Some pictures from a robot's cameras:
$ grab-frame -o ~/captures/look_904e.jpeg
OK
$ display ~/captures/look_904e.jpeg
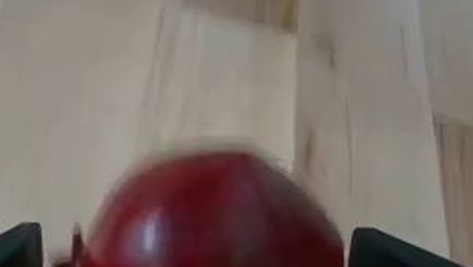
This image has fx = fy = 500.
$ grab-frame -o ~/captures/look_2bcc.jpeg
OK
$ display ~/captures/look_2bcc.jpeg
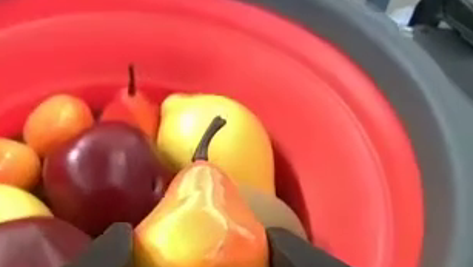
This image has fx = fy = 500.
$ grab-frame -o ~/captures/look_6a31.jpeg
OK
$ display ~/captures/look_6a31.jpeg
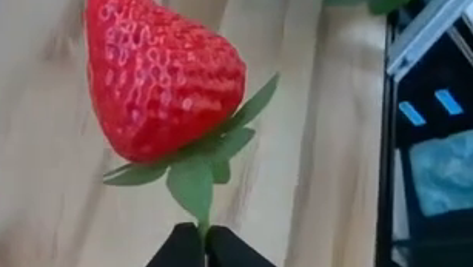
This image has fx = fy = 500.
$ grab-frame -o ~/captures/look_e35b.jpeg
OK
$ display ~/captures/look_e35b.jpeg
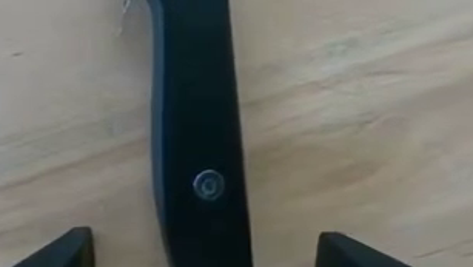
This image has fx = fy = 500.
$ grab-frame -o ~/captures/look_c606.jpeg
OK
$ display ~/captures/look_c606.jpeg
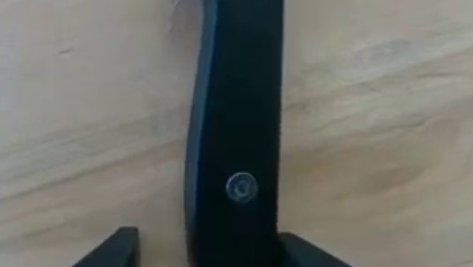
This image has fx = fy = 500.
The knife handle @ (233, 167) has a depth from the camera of 9.1 cm.
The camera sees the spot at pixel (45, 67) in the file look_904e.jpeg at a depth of 13.6 cm.
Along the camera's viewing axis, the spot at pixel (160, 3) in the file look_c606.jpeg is 9.4 cm out.
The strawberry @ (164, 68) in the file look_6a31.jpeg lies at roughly 9.6 cm from the camera.
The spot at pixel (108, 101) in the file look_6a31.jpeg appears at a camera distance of 9.7 cm.
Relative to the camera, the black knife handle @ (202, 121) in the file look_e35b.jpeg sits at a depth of 9.0 cm.
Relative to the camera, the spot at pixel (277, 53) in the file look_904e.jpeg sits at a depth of 16.3 cm.
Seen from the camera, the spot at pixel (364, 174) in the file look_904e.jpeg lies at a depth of 14.7 cm.
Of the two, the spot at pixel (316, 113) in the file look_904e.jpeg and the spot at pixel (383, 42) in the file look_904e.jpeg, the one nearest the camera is the spot at pixel (316, 113) in the file look_904e.jpeg.
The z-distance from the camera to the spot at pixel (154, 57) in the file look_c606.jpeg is 9.5 cm.
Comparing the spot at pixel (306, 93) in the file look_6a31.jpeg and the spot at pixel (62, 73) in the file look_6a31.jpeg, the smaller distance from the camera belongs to the spot at pixel (62, 73) in the file look_6a31.jpeg.
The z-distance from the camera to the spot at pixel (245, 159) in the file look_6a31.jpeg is 29.9 cm.
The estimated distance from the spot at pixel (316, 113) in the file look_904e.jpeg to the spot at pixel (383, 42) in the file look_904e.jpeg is 4.2 cm.
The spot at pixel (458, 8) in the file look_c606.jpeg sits 10.8 cm from the camera.
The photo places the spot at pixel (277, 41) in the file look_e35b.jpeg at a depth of 10.3 cm.
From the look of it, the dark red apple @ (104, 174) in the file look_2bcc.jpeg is 15.7 cm from the camera.
